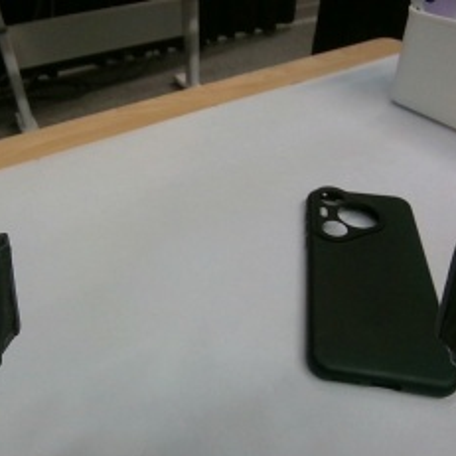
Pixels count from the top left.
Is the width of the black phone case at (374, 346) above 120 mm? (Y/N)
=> N
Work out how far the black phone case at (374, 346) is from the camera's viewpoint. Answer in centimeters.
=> Roughly 23.4 cm
